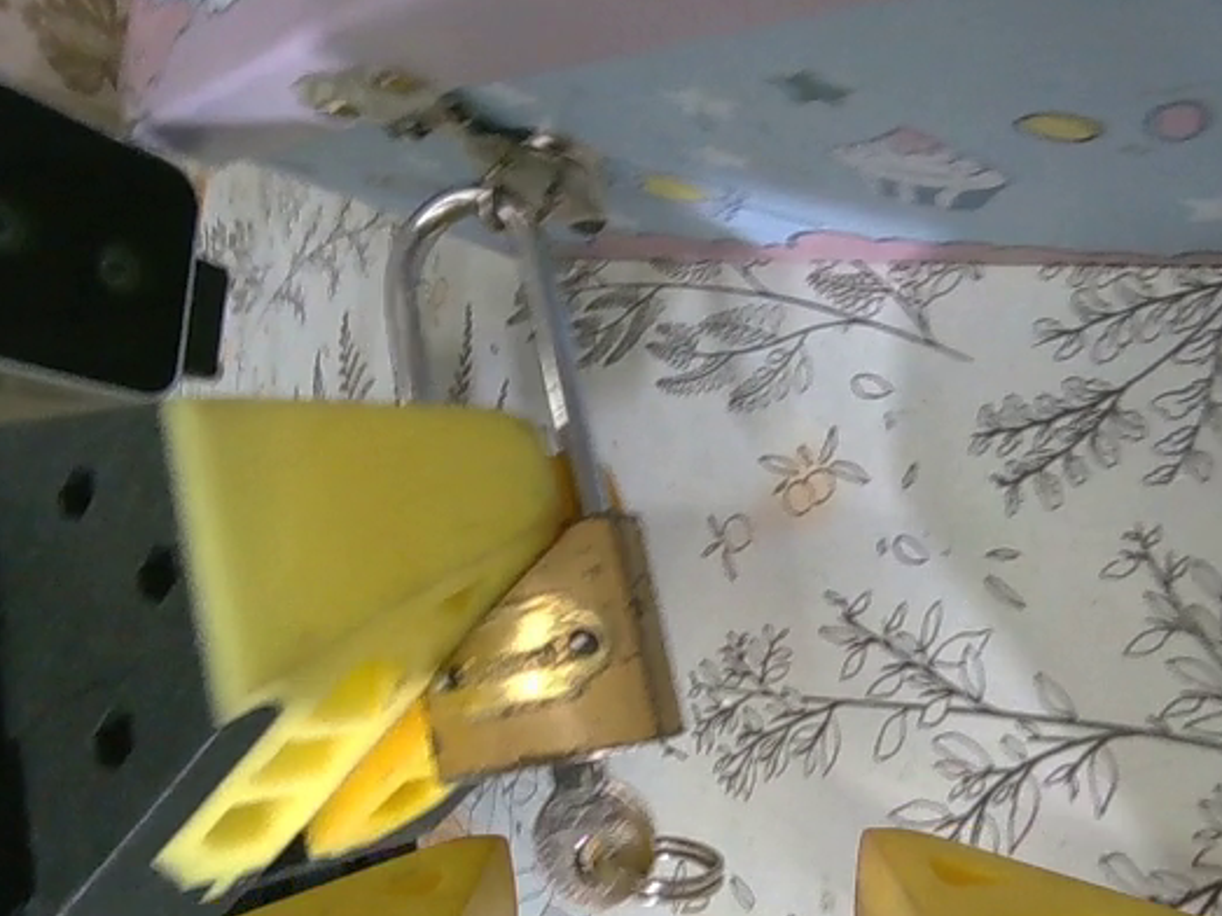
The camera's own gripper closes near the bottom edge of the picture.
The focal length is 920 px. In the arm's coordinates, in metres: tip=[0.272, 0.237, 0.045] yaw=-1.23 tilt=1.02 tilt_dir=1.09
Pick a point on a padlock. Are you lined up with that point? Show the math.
Padlock: at (571, 660)
Spot straight below the gripper: (882, 848)
Error right in the image ~ -0.007 m
Error up in the image ~ 0.023 m
Image right, in the arm's axes = (cos(yaw), sin(yaw)) = (cos(-1.23), sin(-1.23)) = (0.334, -0.942)
Image up, in the arm's axes = (-sin(yaw), cos(yaw)) = (0.942, 0.334)
Move = error right * image right + error up * image up = -0.007 * (0.334, -0.942) + 0.023 * (0.942, 0.334) = (0.019, 0.014) m
Goal = tip + move = (0.272, 0.237) + (0.019, 0.014) = (0.291, 0.251) m
Length of the move = sqrt(0.019**2 + 0.014**2) = 0.024 m
Lined up (within 0.02 m)? 0.024 >= 0.02, so no
